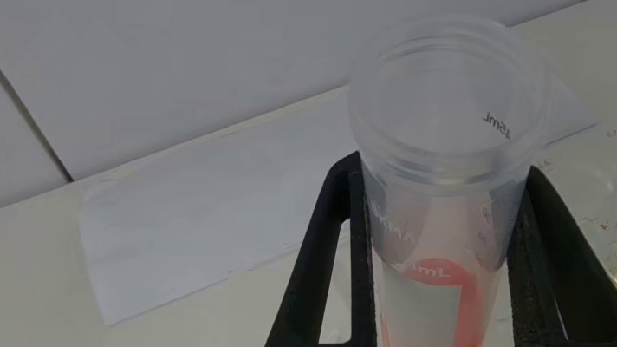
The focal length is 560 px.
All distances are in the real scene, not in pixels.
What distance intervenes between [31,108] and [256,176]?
0.125 metres

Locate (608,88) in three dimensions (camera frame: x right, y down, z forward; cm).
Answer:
(19.9, -5.7, 34.8)

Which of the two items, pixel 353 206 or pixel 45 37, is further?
pixel 45 37

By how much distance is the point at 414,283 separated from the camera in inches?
4.53

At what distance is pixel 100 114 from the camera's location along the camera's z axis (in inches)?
13.57

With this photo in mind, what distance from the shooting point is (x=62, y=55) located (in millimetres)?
315

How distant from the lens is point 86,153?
357 mm

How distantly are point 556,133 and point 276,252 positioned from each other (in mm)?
183

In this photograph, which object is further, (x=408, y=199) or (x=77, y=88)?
(x=77, y=88)

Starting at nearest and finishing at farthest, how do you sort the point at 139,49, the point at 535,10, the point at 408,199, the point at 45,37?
the point at 408,199 → the point at 45,37 → the point at 139,49 → the point at 535,10

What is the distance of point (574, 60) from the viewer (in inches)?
14.65

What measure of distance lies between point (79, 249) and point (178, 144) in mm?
89

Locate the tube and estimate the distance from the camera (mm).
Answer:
[438, 263], 108 mm

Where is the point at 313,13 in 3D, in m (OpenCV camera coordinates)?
(0.004, -0.099, 0.351)

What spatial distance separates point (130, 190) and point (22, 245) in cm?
6.3

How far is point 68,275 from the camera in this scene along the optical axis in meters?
0.311

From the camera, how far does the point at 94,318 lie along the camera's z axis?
0.288 m

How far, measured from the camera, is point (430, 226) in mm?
101
